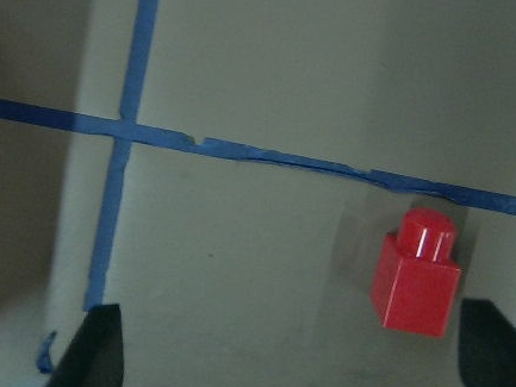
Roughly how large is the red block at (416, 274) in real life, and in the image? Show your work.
Physical span ≈ 6.1 cm
Opposite edges: (402, 330), (434, 210)
Span in the image = √((434 - 402)² + (330 - 210)²) = 124 px
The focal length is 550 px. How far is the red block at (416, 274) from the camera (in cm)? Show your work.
Depth = focal length · physical span / span in the image = 550 · 6.1 / 124 = 27.1 cm
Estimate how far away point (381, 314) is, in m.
0.276
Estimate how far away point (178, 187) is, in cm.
29.5
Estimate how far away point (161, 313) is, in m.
0.304
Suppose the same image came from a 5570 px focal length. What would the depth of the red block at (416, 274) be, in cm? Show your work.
Depth = focal length · physical span / span in the image = 5570 · 6.1 / 124 = 274.0 cm
